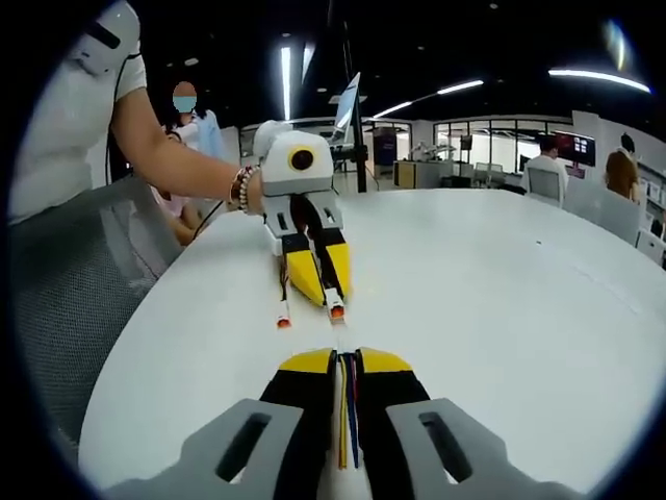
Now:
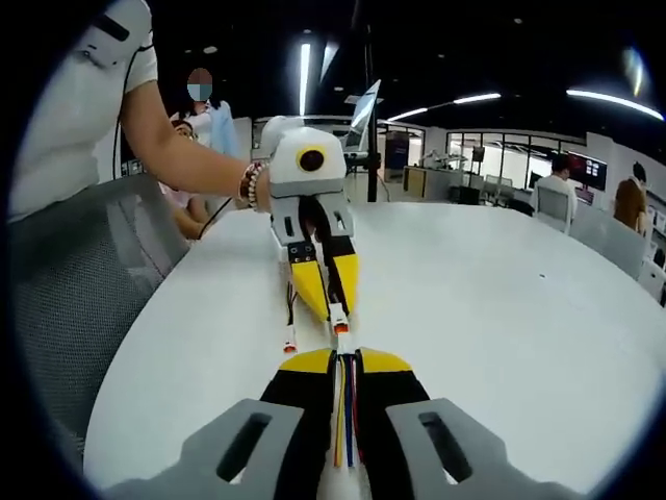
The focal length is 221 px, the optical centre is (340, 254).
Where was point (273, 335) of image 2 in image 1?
[268, 318]
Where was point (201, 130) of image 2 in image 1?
[189, 140]
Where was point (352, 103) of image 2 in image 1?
[335, 103]
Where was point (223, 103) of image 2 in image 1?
[209, 112]
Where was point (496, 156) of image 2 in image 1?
[485, 143]
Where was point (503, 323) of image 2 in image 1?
[505, 289]
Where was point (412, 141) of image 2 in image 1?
[399, 135]
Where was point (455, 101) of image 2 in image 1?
[438, 92]
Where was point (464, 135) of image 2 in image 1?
[451, 126]
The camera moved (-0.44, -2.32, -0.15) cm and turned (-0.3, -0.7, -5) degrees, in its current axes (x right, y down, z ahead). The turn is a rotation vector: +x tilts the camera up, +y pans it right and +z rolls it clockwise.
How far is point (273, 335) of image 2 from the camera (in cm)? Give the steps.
Match in image 1: (268, 318)
Lens distortion: too large to triangulate
Depth ≈ 17.5 cm
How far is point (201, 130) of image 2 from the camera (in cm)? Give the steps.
Match in image 1: (189, 140)
Lens distortion: too large to triangulate
Depth ≈ 95.5 cm
